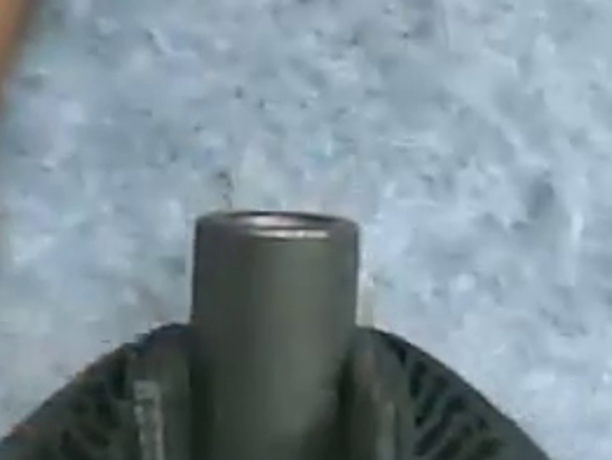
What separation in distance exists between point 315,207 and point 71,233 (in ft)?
0.10

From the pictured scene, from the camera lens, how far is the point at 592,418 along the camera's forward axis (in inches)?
5.55

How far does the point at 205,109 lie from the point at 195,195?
1.1 centimetres

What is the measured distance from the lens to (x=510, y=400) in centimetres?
14.1

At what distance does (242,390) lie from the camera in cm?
11.4

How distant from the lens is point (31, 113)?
132 millimetres

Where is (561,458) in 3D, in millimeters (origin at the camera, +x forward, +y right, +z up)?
(143, 34, -30)

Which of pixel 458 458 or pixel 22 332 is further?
pixel 22 332

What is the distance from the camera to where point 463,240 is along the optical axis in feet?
0.44

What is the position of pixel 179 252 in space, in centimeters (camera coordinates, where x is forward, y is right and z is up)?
(13.6, -1.6, -0.3)

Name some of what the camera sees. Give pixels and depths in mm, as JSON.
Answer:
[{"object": "black sleeve", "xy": [275, 282], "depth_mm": 111}]

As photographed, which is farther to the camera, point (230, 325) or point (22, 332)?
point (22, 332)

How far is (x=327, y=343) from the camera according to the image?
0.11 m

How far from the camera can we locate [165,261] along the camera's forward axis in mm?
136

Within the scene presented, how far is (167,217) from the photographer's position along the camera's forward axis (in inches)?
5.31

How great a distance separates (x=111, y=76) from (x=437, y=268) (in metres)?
0.05

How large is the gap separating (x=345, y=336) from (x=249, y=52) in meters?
0.04
